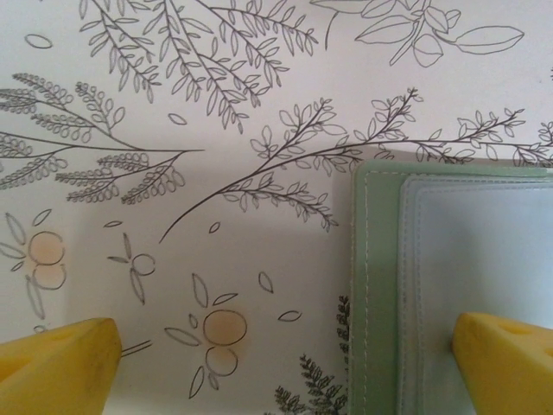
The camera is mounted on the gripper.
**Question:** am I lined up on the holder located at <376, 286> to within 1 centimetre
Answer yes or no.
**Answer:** no

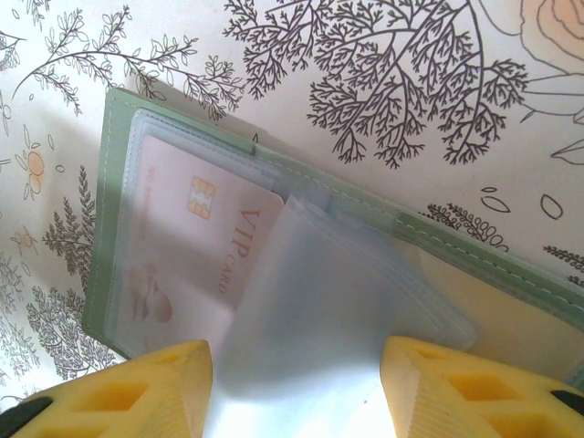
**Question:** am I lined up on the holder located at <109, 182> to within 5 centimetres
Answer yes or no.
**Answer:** no

